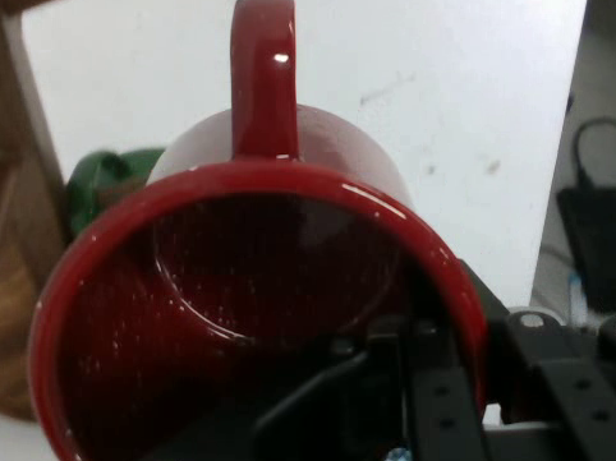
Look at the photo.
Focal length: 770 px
the green mug located at (111, 178) vs the red mug located at (267, 290) closest:
the red mug
further back: the black box located at (605, 245) or pixel (407, 111):
the black box located at (605, 245)
pixel (565, 38) camera distance:
626 millimetres
measured depth of pixel (578, 175):
1262 millimetres
